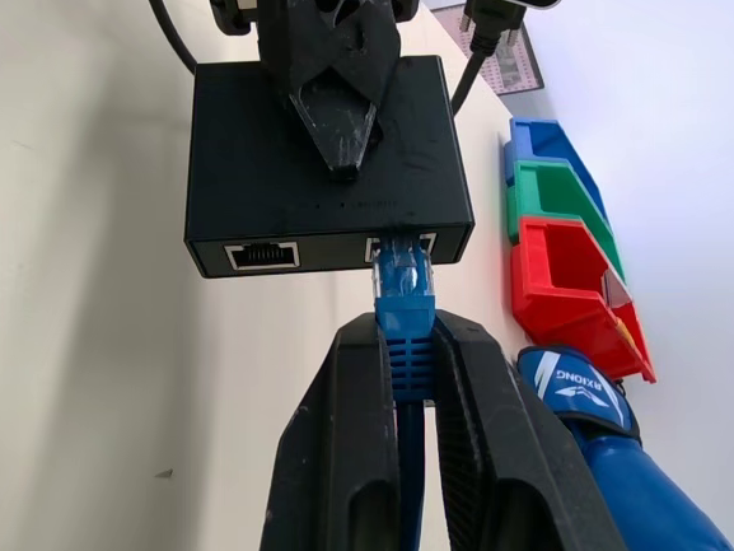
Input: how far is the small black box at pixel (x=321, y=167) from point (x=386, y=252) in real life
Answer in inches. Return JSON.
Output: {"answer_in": 1}
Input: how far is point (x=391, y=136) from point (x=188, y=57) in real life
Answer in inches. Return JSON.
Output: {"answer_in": 7}
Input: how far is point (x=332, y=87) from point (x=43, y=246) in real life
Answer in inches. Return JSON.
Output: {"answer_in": 5}
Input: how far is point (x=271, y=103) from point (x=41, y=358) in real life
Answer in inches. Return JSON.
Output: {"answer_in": 4}
